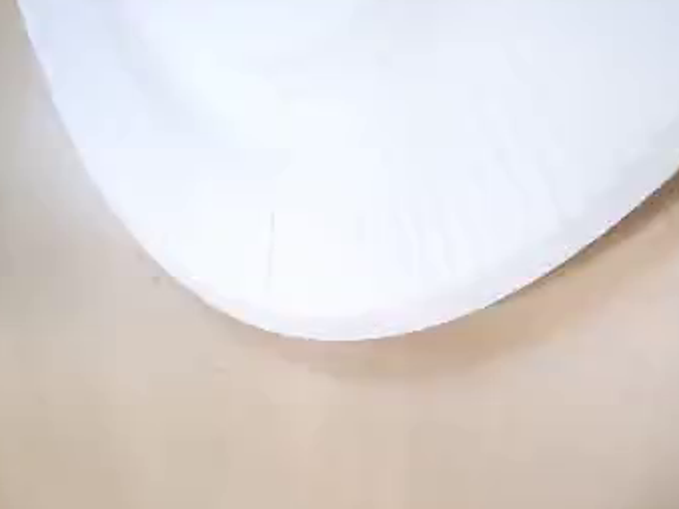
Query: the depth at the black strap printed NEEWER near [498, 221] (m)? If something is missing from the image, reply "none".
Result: none
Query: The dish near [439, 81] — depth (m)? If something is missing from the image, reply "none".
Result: Approximately 0.115 m.
